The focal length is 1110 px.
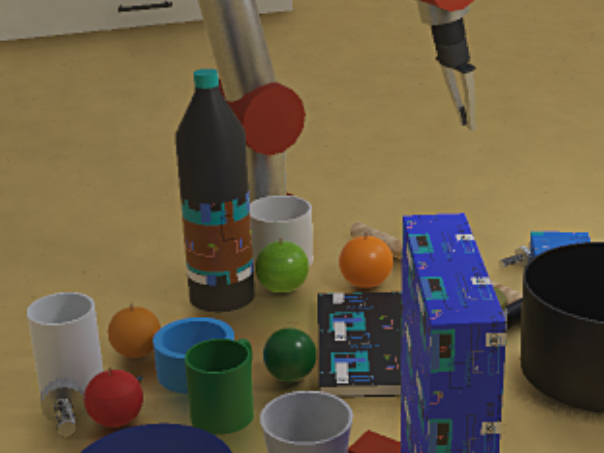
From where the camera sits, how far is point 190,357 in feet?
4.002

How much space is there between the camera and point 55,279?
5.092 feet

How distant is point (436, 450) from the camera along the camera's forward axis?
2.830 ft

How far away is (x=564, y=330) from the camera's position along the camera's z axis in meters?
1.200

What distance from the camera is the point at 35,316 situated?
1269 mm

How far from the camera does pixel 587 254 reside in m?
1.350

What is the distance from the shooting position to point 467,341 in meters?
0.822

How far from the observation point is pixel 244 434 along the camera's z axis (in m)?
1.206

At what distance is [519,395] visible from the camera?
49.45 inches
